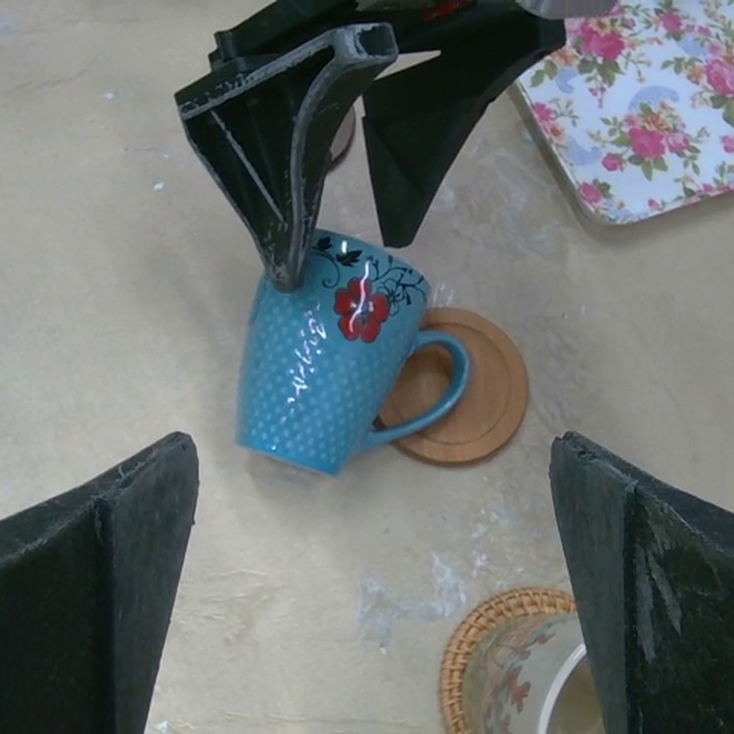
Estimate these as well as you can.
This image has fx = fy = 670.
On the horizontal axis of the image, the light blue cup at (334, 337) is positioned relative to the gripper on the left.
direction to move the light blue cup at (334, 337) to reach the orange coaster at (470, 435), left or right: right
